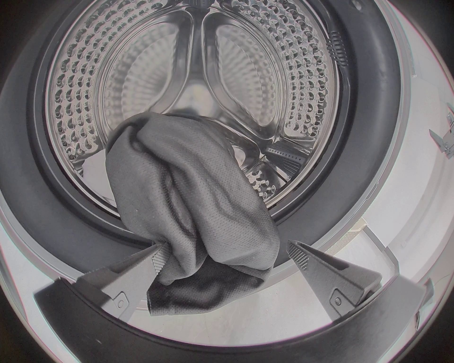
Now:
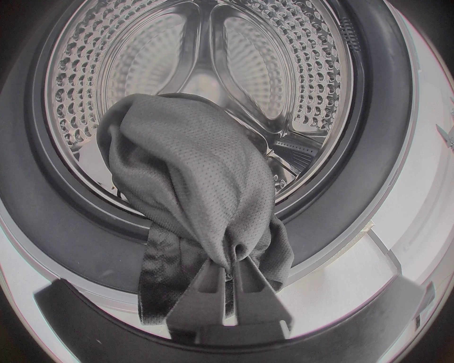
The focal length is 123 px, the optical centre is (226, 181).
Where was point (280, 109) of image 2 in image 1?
[272, 115]
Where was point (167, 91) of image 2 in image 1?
[164, 103]
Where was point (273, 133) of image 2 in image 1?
[265, 139]
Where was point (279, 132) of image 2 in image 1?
[271, 138]
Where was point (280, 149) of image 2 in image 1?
[271, 156]
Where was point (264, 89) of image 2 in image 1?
[257, 95]
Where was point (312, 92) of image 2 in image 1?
[303, 99]
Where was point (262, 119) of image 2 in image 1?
[254, 126]
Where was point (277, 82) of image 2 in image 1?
[269, 88]
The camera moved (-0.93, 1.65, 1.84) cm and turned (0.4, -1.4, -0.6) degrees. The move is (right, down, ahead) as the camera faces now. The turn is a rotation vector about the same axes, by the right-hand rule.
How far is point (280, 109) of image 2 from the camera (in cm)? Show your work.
Match in image 1: (272, 115)
Lens distortion: too large to triangulate
Depth by eye ≈ 30.6 cm
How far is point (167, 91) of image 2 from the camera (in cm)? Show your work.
Match in image 1: (164, 103)
Lens distortion: too large to triangulate
Depth by eye ≈ 20.3 cm
